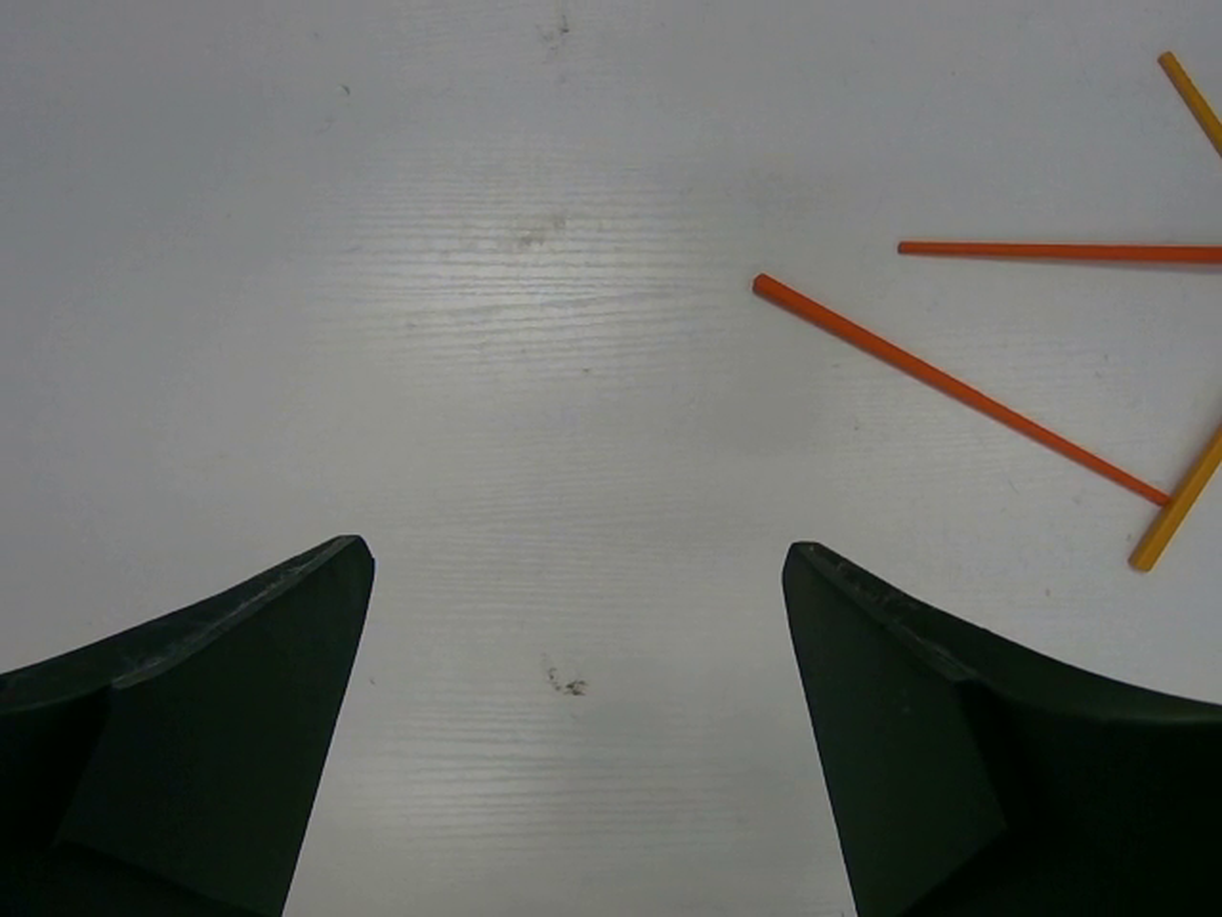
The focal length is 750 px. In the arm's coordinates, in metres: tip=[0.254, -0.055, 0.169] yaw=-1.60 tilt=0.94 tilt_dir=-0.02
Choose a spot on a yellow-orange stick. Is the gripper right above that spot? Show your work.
Yellow-orange stick: pixel (1156, 539)
Spot straight below the gripper: (593, 533)
Offset right in the picture ~ 0.225 m
Offset up in the picture ~ -0.001 m
Picture right, in the arm's axes = (cos(yaw), sin(yaw)) = (cos(-1.60), sin(-1.60)) = (-0.029, -1.000)
Picture up, in the arm's axes = (-sin(yaw), cos(yaw)) = (1.000, -0.029)
Move = offset right * picture right + offset up * picture up = 0.225 * (-0.029, -1.000) + (-0.001) * (1.000, -0.029) = (-0.008, -0.225) m
Target = tip + move = (0.254, -0.055) + (-0.008, -0.225) = (0.246, -0.280) m
Length of the move = sqrt((-0.008)**2 + (-0.225)**2) = 0.225 m
Lined up (within 0.02 m)? 0.225 >= 0.02, so no
